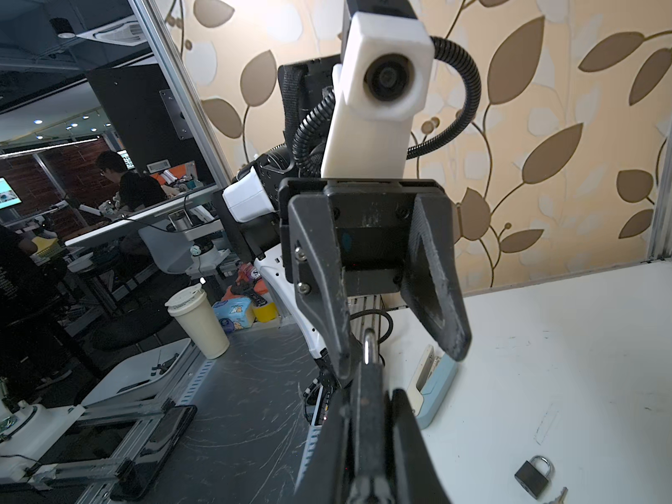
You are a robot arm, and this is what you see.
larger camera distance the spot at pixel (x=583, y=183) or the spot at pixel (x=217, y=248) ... The spot at pixel (x=217, y=248).
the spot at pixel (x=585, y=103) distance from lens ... 53.1 cm.
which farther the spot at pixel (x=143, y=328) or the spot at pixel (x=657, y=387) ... The spot at pixel (x=143, y=328).
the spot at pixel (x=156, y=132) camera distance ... 78.3 cm.
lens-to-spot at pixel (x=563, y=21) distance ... 48.2 cm.
